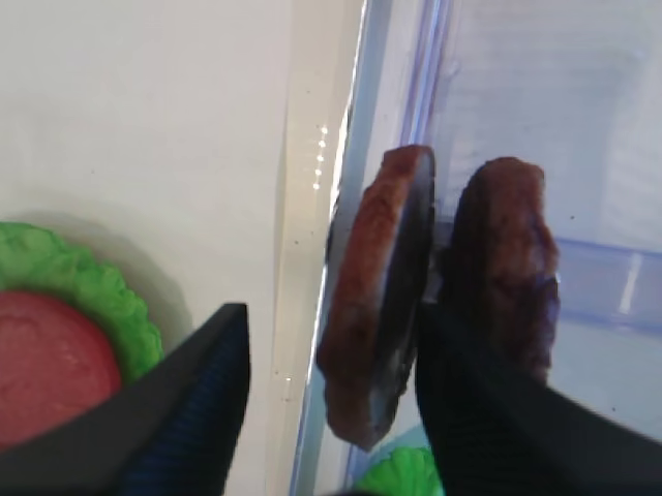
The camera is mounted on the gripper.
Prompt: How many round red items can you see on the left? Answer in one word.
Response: One

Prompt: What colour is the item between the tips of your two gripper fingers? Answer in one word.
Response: Brown

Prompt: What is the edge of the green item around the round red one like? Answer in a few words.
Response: Ruffled and wavy

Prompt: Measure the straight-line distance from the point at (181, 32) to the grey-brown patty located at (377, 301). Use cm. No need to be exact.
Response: 15 centimeters

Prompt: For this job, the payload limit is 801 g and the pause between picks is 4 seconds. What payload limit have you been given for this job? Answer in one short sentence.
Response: The payload limit is 801 g.

